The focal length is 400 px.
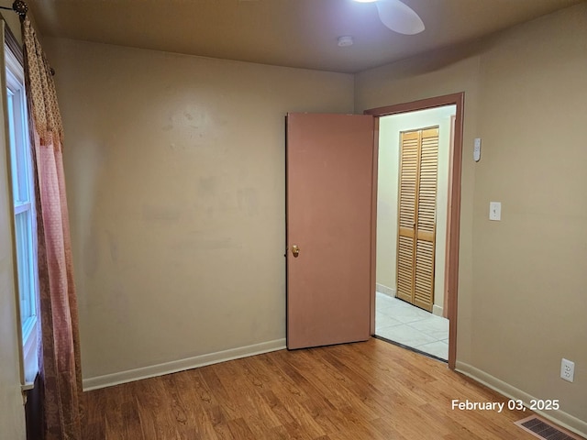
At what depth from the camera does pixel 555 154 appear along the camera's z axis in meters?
2.27

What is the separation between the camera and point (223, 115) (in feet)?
9.97

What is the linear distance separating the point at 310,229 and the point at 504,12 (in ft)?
6.38

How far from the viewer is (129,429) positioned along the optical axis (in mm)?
2340

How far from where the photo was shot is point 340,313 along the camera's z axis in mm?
3447

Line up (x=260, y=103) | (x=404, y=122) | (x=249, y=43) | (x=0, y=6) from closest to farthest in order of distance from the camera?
(x=0, y=6)
(x=249, y=43)
(x=260, y=103)
(x=404, y=122)

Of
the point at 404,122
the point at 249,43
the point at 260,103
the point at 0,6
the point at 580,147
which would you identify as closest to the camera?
the point at 0,6

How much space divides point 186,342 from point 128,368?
434mm

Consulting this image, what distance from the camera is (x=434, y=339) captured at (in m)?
3.57

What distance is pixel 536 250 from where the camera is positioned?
7.86ft

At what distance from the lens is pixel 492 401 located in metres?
2.54

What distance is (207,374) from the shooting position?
9.77ft

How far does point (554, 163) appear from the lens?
2.28m

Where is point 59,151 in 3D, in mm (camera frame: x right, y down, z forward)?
(-1250, -365, 2115)

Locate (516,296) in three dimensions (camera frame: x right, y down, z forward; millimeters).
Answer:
(1420, 487, 2521)

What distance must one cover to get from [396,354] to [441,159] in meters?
2.01

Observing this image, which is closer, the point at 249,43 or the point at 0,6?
the point at 0,6

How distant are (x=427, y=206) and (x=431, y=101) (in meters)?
1.55

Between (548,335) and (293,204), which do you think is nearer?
(548,335)

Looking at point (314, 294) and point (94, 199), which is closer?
point (94, 199)

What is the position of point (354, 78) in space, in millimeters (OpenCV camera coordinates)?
(547, -1271, 3555)

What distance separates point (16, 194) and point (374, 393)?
2427 millimetres

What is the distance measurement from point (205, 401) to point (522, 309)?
2.12m
